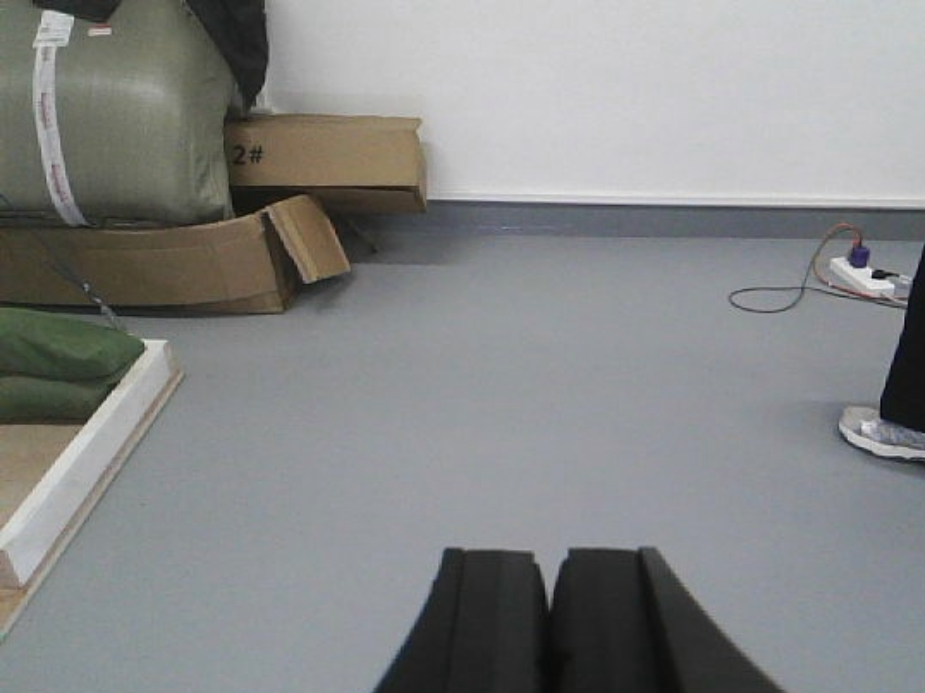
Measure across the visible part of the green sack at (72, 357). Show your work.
Physical size ≈ 19.7 cm
Edge pixels: (72, 320), (72, 420)
Apparent size = 420 - 320 = 100 px
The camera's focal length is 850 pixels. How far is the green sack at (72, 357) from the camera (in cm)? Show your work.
Distance from the camera = focal length * physical size / apparent size = 850 * 19.7 / 100 = 167.4 cm
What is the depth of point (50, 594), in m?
1.34
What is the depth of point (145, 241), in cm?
200.1
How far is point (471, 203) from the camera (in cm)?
260.7
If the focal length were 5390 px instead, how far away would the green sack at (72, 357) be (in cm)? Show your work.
Distance from the camera = focal length * physical size / apparent size = 5390 * 19.7 / 100 = 1061.8 cm
